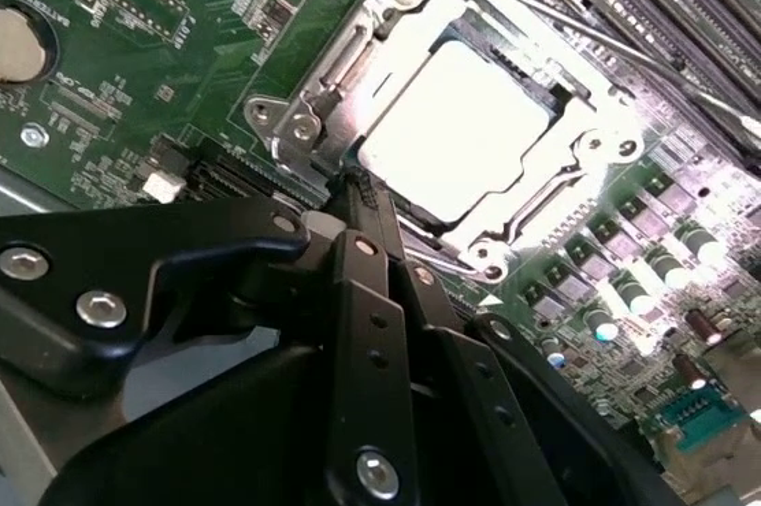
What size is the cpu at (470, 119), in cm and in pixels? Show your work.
Real size ≈ 4.4 cm
Opposite edges: (407, 199), (507, 74)
Size in pixels = √((507 − 407)² + (199 − 74)²) = 160 px
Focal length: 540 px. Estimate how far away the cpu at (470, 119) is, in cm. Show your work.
Depth = focal length × real size / size in pixels = 540 × 4.4 / 160 = 14.8 cm
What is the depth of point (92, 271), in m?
0.079
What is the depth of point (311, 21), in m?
0.146
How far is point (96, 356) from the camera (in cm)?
6.9
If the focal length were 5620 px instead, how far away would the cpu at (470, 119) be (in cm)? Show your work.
Depth = focal length × real size / size in pixels = 5620 × 4.4 / 160 = 154.6 cm
